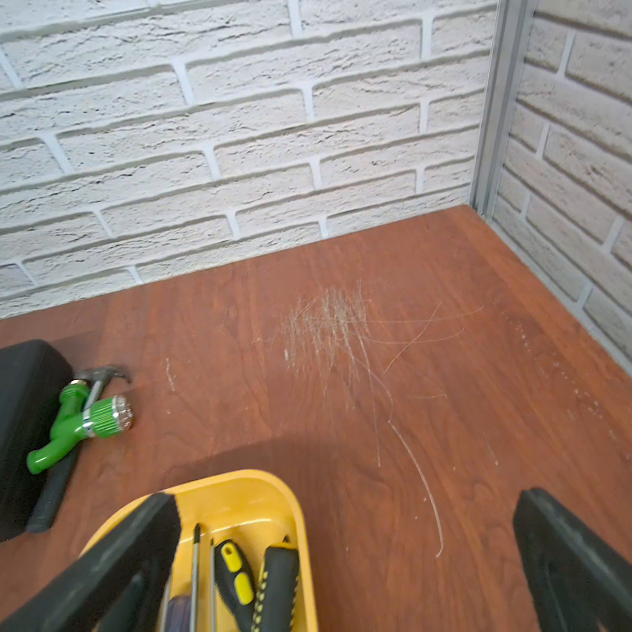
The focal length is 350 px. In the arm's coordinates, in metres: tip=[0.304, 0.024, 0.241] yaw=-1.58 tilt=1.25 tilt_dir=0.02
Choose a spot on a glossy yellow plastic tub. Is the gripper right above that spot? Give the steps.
Glossy yellow plastic tub: at (245, 505)
Going straight down, the gripper lands at: (379, 624)
Error right in the picture ~ -0.112 m
Error up in the picture ~ 0.072 m
Picture right, in the arm's axes = (cos(yaw), sin(yaw)) = (cos(-1.58), sin(-1.58)) = (-0.009, -1.000)
Picture up, in the arm's axes = (-sin(yaw), cos(yaw)) = (1.000, -0.009)
Move = error right * picture right + error up * picture up = -0.112 * (-0.009, -1.000) + 0.072 * (1.000, -0.009) = (0.073, 0.111) m
Target = tip + move = (0.304, 0.024) + (0.073, 0.111) = (0.377, 0.135) m
Length of the move = sqrt(0.073**2 + 0.111**2) = 0.133 m
Lined up (within 0.02 m)? 0.133 >= 0.02, so no
